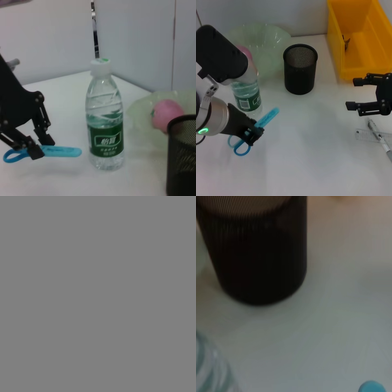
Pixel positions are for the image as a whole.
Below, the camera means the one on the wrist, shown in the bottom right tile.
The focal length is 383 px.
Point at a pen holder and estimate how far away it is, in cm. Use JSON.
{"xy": [251, 242], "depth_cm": 25.3}
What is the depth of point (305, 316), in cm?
31.6
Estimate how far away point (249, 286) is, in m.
0.30
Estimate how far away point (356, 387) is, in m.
0.28
